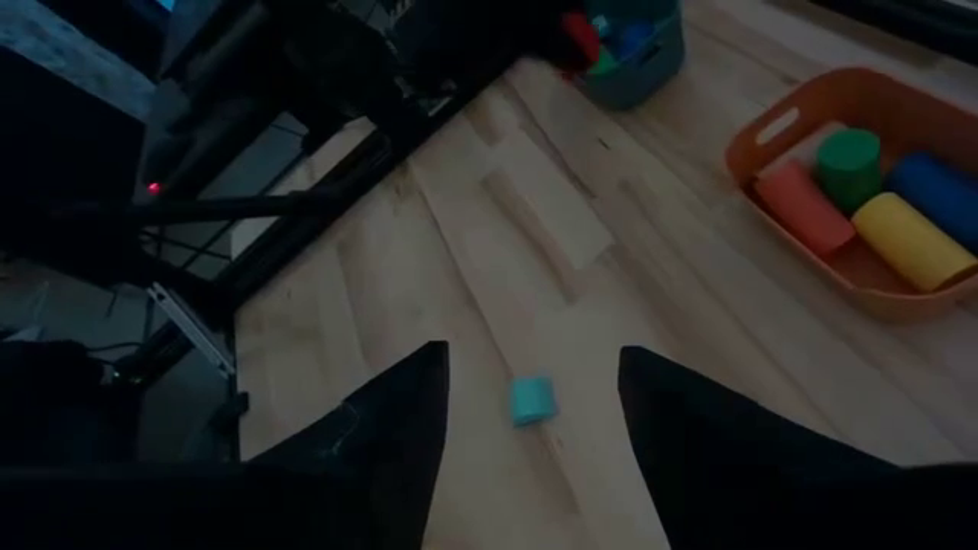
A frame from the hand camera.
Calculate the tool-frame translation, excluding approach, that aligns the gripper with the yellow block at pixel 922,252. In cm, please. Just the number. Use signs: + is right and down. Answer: [22.6, 2.7]
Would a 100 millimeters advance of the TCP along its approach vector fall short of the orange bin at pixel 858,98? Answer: yep
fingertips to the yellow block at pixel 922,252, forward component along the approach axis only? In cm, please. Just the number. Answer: 16.6
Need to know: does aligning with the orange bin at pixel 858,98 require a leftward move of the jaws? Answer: nope
